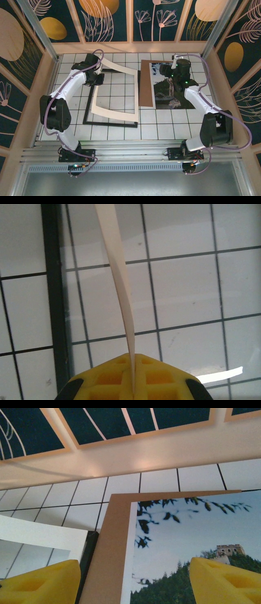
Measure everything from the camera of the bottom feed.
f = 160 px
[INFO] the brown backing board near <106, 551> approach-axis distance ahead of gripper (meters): 0.196
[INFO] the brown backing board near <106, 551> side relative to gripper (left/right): left
